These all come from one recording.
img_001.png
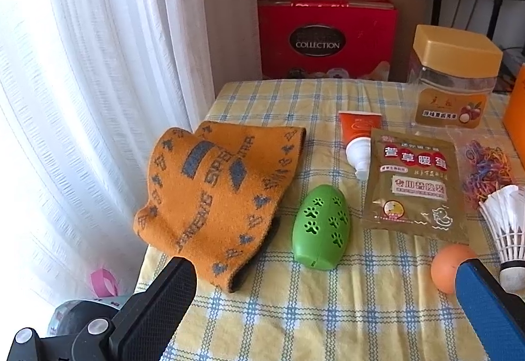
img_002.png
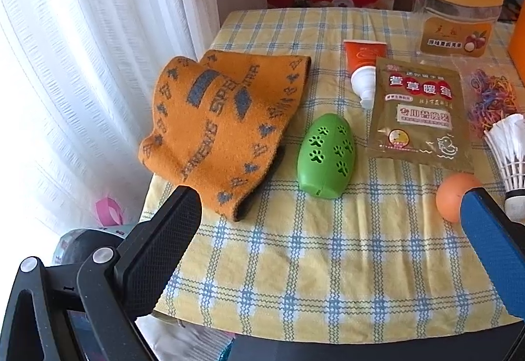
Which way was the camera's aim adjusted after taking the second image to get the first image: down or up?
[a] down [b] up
[b] up

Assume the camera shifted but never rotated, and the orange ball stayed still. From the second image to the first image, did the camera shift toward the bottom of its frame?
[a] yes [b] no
[b] no

